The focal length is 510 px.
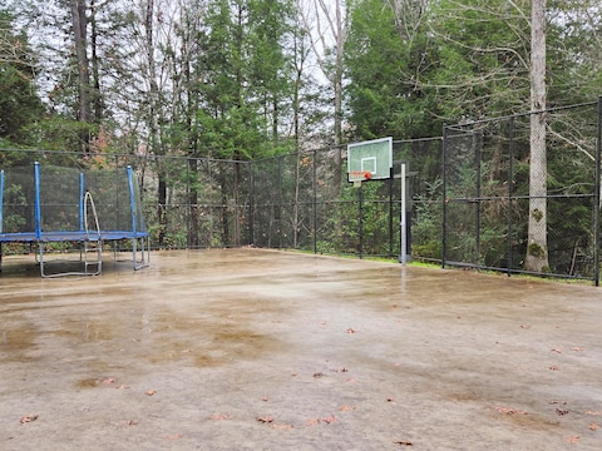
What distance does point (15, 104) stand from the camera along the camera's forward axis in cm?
1332

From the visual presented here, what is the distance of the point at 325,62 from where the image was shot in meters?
16.1

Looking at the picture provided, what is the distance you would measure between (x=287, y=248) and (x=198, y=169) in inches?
139

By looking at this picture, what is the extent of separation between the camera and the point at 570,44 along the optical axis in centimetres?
1169

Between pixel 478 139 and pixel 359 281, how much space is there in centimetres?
325

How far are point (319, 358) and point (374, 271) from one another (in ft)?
16.0

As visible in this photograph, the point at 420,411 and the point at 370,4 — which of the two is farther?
the point at 370,4

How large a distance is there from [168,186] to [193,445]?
12.1m

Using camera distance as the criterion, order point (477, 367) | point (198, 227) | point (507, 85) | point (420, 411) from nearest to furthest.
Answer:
point (420, 411), point (477, 367), point (507, 85), point (198, 227)

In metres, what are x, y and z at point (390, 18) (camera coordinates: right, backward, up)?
(2.56, -14.78, 5.94)

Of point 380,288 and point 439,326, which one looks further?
point 380,288

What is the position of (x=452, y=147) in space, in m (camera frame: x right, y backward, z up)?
(3.20, -11.01, 1.66)

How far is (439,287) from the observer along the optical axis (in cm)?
616

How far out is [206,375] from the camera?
9.14 feet

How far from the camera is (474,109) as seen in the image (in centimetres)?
1248

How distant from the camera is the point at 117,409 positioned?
2.29 m

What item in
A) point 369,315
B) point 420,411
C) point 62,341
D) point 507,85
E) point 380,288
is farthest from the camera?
point 507,85

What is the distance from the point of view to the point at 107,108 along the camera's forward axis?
49.6 feet

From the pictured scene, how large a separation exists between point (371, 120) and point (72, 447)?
13.5 meters

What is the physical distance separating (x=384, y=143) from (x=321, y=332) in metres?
5.75

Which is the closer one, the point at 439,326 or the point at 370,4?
the point at 439,326

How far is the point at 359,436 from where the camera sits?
201 cm

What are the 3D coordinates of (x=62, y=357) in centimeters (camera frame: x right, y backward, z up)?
(-149, -315, -83)
